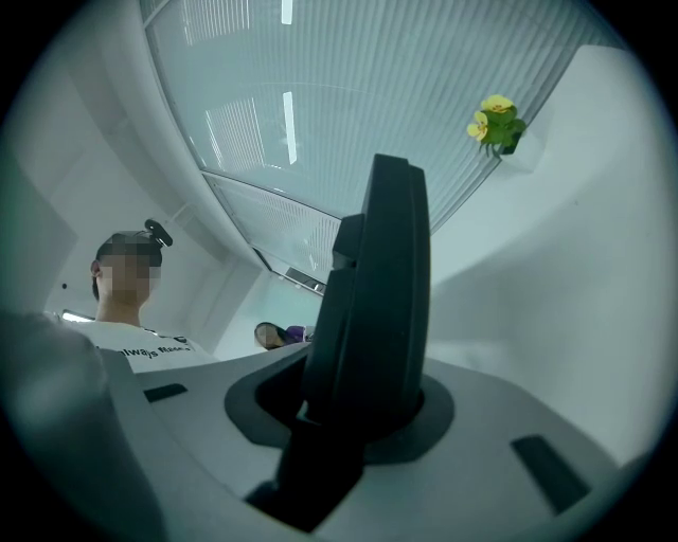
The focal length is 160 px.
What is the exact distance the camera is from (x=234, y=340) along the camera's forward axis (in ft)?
6.824

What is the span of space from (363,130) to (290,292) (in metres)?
2.410

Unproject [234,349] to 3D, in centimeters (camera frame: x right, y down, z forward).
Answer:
(-158.7, 125.1, 202.8)

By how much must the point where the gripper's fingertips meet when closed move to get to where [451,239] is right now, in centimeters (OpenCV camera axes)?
(32.7, -13.3, 29.0)

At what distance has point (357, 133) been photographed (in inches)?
14.89

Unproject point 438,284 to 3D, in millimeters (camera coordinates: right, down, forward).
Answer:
(284, 47, 416)

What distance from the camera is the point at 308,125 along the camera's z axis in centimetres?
39.9

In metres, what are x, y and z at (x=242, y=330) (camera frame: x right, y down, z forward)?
(-1.492, 0.972, 2.155)

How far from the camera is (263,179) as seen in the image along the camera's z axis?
2.273 feet

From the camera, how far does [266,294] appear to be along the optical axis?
95.37 inches

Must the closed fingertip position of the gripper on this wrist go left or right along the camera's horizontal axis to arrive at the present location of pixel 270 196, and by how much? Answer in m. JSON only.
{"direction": "left", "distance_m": 0.365}

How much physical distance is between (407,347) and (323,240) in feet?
3.156

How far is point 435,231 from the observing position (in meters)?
0.514

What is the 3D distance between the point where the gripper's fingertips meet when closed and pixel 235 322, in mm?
2746

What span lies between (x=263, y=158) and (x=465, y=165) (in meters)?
0.739

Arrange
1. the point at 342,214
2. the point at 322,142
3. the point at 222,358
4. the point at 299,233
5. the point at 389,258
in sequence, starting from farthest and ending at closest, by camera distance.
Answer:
1. the point at 222,358
2. the point at 299,233
3. the point at 342,214
4. the point at 322,142
5. the point at 389,258

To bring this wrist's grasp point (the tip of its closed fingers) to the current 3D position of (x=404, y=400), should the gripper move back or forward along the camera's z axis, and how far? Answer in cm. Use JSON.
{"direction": "back", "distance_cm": 6.2}

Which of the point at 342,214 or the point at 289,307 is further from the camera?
the point at 289,307

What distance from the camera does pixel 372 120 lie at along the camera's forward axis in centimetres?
32.8

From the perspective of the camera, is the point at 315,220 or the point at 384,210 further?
the point at 315,220

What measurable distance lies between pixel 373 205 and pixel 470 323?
13.21 inches

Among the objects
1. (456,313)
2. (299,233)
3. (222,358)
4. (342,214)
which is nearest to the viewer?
(456,313)

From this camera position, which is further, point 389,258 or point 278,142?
point 278,142

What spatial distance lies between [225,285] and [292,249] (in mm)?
1950

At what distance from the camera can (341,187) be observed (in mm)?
581

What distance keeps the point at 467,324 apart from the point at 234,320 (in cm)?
280.0

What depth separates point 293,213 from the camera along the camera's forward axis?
33.56 inches
